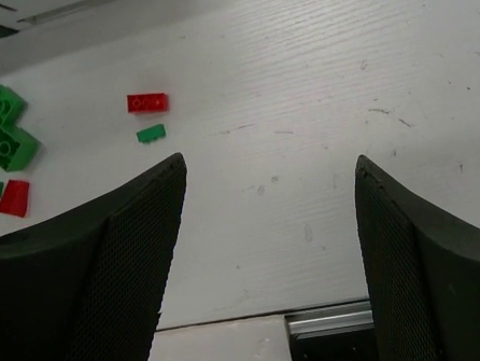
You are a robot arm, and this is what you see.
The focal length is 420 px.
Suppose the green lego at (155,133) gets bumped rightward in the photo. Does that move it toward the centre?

yes

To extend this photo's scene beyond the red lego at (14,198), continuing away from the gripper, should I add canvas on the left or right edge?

left

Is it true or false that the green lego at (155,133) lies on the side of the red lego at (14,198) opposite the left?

true

